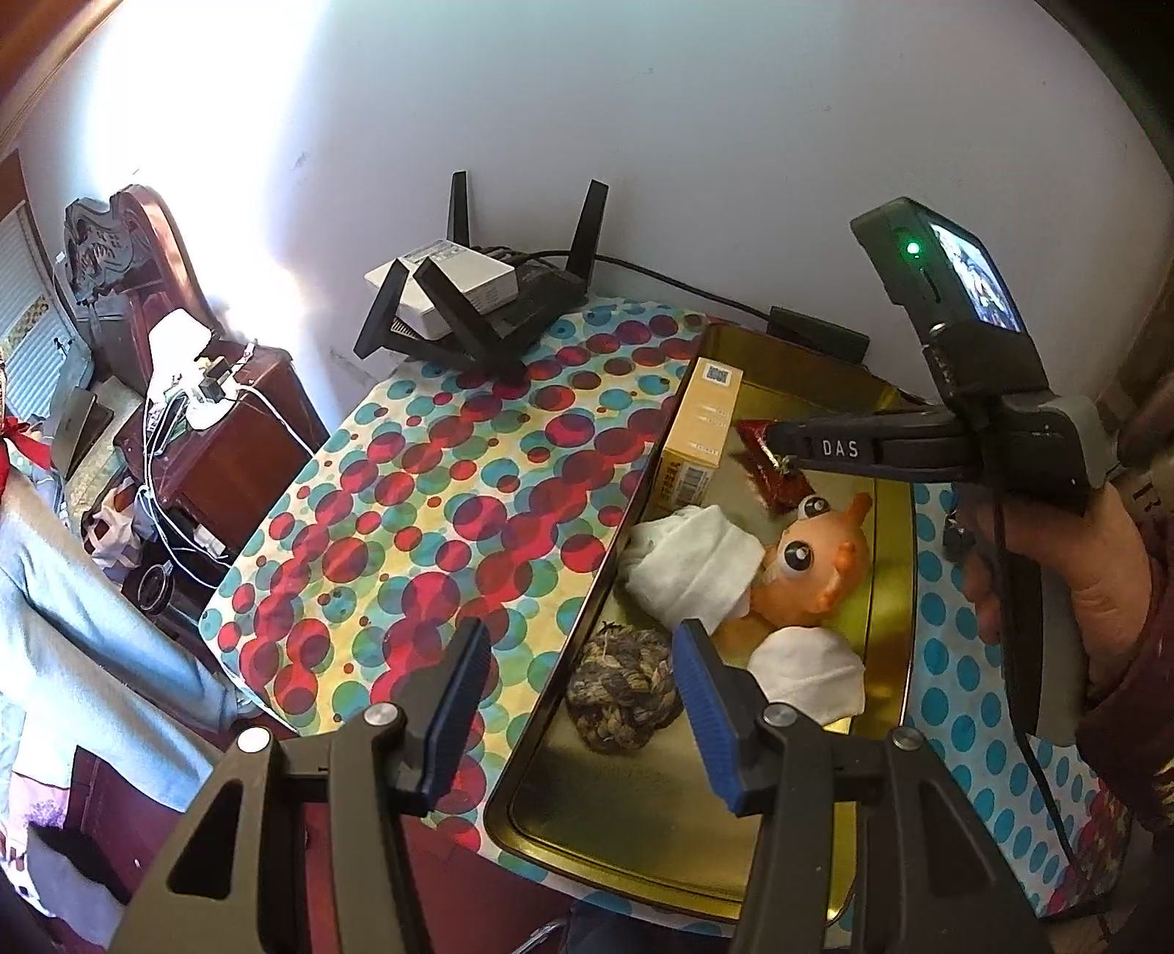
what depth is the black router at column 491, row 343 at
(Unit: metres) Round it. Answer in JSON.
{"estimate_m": 0.29}
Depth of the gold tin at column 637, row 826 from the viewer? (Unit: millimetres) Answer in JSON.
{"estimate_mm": 168}
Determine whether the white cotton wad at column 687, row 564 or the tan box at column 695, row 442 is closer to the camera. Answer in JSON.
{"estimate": "white cotton wad"}
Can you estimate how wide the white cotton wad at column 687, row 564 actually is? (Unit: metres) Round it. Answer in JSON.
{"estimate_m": 0.07}
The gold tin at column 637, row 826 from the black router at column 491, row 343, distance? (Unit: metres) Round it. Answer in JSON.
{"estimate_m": 0.30}
